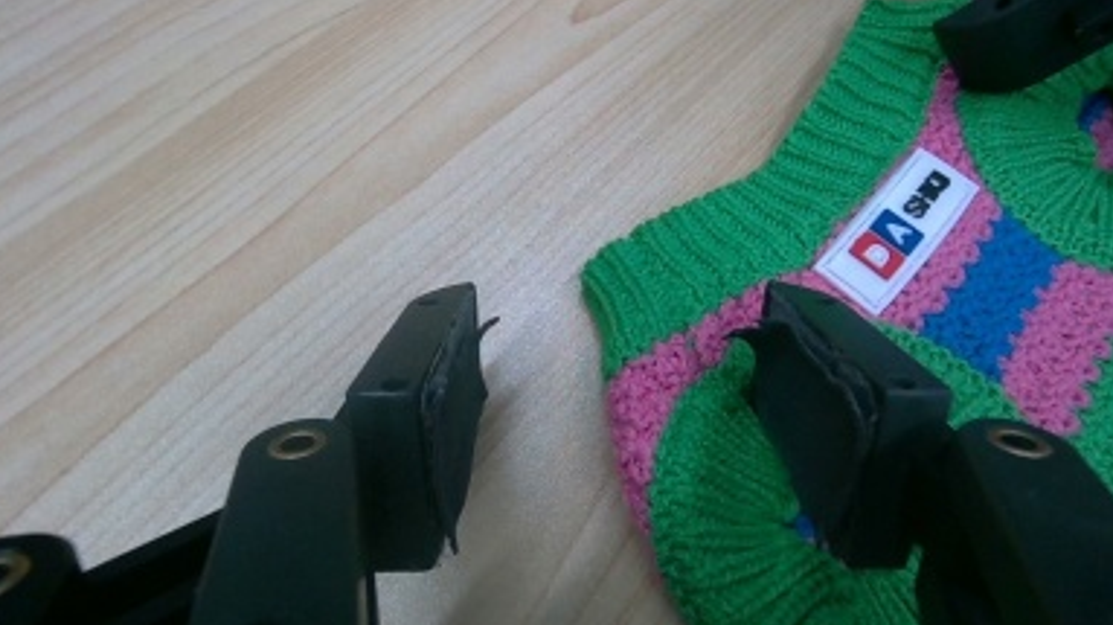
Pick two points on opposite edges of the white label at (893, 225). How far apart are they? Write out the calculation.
Real span ≈ 1.4 cm
Edge pixels: (868, 204), (928, 254)
Span in the image = √((928 − 868)² + (254 − 204)²) = 78 px
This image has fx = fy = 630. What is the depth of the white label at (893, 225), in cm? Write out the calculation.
Distance from the camera = focal length × real span ÷ span in the image = 630 × 1.4 ÷ 78 = 11.3 cm
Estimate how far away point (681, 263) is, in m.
0.108
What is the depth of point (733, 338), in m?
0.097
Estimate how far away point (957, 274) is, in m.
0.115
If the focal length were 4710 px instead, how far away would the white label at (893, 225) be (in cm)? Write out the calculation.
Distance from the camera = focal length × real span ÷ span in the image = 4710 × 1.4 ÷ 78 = 84.5 cm
